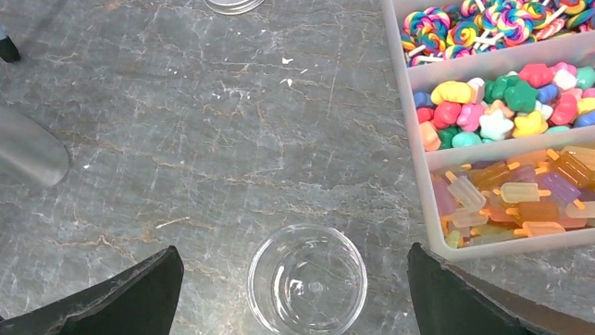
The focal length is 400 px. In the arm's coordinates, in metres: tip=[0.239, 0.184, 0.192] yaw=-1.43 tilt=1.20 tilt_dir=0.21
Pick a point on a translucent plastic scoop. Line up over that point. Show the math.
Translucent plastic scoop: at (15, 146)
Where the gripper would land: (337, 300)
Error right in the image ≈ -0.342 m
Error up in the image ≈ 0.167 m
Image right, in the arm's axes = (cos(yaw), sin(yaw)) = (cos(-1.43), sin(-1.43)) = (0.140, -0.990)
Image up, in the arm's axes = (-sin(yaw), cos(yaw)) = (0.990, 0.140)
Move = error right * image right + error up * image up = -0.342 * (0.140, -0.990) + 0.167 * (0.990, 0.140) = (0.117, 0.362) m
Goal = tip + move = (0.239, 0.184) + (0.117, 0.362) = (0.356, 0.546) m
Length of the move = sqrt(0.117^2 + 0.362^2) = 0.380 m
Lined up before moving (within 0.02 m)? 0.380 >= 0.02, so no
